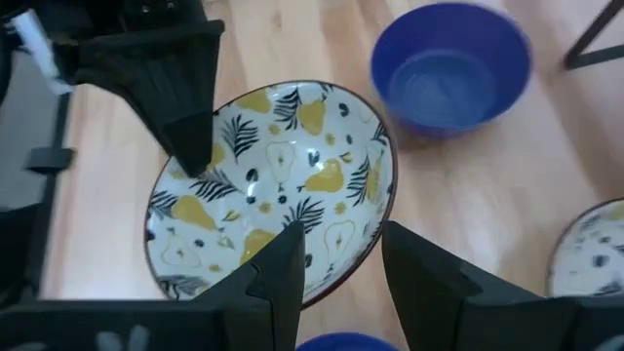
### Looking at this photo, what's the depth of the spot at pixel <376, 252>? I need it in centimetres. Number only.
24.7

### Estimate the camera's range to the spot at pixel <553, 50>. I need it in centimetres. Number only.
27.2

### what depth is the spot at pixel <124, 331> at
I need it in centimetres. Number only.
3.7

### Tell me how far into the scene the spot at pixel <416, 38> sits, measured from the camera. I need it in centimetres. Number only.
27.9

### i need the depth for the spot at pixel <132, 245>
I need it in centimetres. Number only.
29.8

### Taking depth into account, what's the distance between the spot at pixel <124, 331> and the spot at pixel <101, 284>? I need it in centimetres. Number only.
31.9

### From this vantage point, how far off is the spot at pixel <414, 216>? I need it in centimetres. Number only.
25.1

### How far apart are the spot at pixel <416, 38> and the spot at pixel <376, 252> in real space, point to point? I need it in centimetres. Number only.
18.9

